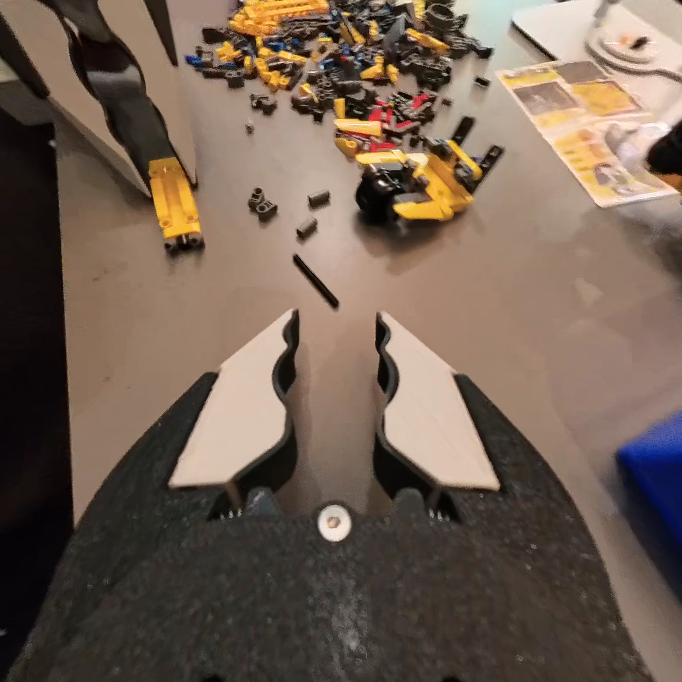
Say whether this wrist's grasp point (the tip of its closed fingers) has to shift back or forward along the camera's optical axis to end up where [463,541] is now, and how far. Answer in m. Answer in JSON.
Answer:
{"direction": "back", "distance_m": 0.103}

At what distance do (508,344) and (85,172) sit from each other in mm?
325

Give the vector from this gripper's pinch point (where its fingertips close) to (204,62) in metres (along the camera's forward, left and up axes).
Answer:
(0.107, 0.124, 0.238)

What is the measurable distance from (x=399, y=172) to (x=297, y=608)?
235mm

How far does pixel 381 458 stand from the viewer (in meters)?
0.08

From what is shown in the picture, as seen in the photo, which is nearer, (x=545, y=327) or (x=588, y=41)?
(x=545, y=327)

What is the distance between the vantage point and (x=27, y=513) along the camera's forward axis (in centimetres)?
14.7

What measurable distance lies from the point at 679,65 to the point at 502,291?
14.87 inches

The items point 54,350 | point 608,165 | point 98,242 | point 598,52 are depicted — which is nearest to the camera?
point 54,350

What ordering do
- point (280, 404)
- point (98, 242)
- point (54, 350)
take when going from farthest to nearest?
point (98, 242), point (54, 350), point (280, 404)

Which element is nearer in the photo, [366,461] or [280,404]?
[280,404]

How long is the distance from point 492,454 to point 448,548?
0.03m

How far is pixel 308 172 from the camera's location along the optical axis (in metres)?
0.23

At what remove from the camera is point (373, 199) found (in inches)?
7.48

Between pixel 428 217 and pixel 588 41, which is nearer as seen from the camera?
pixel 428 217

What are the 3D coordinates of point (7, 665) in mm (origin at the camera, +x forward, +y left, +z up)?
(176, 205, -200)

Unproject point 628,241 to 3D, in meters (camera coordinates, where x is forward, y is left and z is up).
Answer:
(0.222, -0.223, 0.077)

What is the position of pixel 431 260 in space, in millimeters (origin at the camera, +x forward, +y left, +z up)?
(204, -65, 58)

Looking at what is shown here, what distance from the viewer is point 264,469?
0.218ft

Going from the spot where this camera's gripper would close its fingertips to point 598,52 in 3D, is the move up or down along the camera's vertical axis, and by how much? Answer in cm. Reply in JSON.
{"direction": "up", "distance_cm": 29.7}

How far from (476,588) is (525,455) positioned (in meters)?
0.04

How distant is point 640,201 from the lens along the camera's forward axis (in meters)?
0.24

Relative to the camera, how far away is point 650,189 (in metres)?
0.24

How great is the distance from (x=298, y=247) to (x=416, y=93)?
0.702 feet

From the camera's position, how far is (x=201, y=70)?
0.876ft

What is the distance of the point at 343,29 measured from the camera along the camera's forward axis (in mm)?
299

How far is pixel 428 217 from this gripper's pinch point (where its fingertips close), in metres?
0.10
